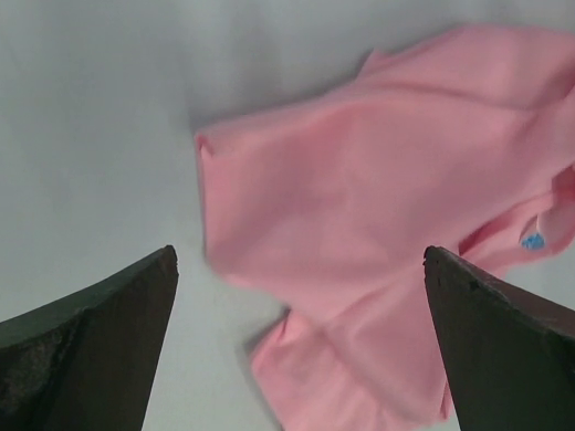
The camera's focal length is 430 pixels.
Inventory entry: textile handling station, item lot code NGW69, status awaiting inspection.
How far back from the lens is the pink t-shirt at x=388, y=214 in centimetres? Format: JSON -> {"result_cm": 28.8}
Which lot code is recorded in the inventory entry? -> The recorded lot code is NGW69.
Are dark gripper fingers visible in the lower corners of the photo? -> Yes, dark gripper fingers are visible in the lower corners.
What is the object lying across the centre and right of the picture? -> It is a crumpled piece of pink fabric that appears to be a garment.
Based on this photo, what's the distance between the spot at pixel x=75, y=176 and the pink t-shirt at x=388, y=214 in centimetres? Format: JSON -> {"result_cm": 19.3}
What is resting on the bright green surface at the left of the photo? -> The surface is pale grey, not green.
